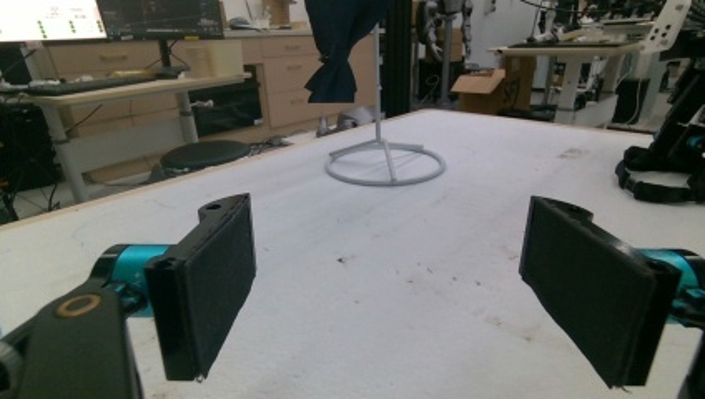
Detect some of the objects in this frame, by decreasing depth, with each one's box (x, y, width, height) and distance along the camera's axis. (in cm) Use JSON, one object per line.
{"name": "cardboard box", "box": [424, 27, 40, 35], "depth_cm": 354.0}
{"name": "gray metal stand", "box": [437, 13, 19, 97], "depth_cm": 347.7}
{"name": "wooden drawer cabinet", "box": [268, 90, 55, 36], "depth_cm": 299.7}
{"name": "wooden drawer cabinet", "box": [264, 57, 57, 36], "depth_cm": 289.5}
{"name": "wooden drawer cabinet", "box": [261, 35, 58, 23], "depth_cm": 275.2}
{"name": "white desk", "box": [492, 43, 146, 83], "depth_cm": 214.1}
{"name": "wooden drawer cabinet", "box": [48, 42, 112, 34], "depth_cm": 213.7}
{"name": "cardboard box", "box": [452, 57, 83, 58], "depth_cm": 209.4}
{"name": "white desk", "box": [30, 76, 214, 127], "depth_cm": 153.5}
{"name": "black keyboard", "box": [25, 75, 131, 21], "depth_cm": 124.5}
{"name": "black round stool", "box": [160, 140, 91, 38], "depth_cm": 122.4}
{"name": "gray metal stand", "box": [326, 27, 120, 159], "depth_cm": 47.8}
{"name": "dark blue cloth", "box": [306, 0, 85, 103], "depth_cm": 30.2}
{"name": "white desk", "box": [0, 111, 705, 288], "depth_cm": 21.5}

